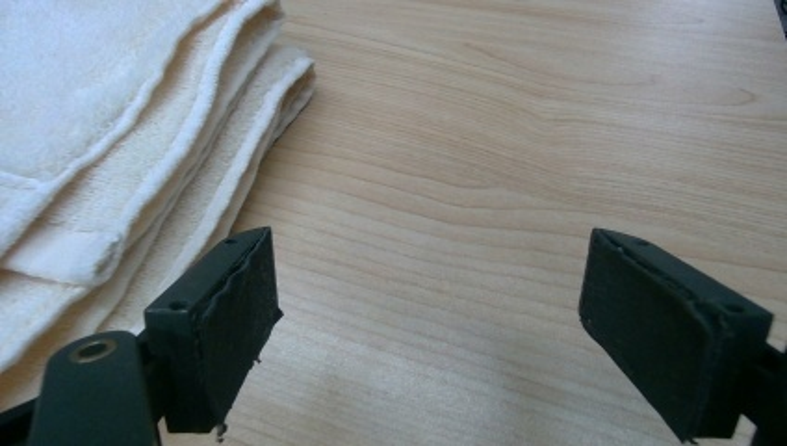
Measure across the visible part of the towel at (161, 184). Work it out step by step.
Actual span: about 12.9 cm
Edge pixels: (42, 332), (274, 47)
Span in the image = sqrt((274 - 42)^2 + (332 - 47)^2) = 367 px
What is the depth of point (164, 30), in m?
0.15
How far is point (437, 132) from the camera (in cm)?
18.0
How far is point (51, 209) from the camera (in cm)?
11.2
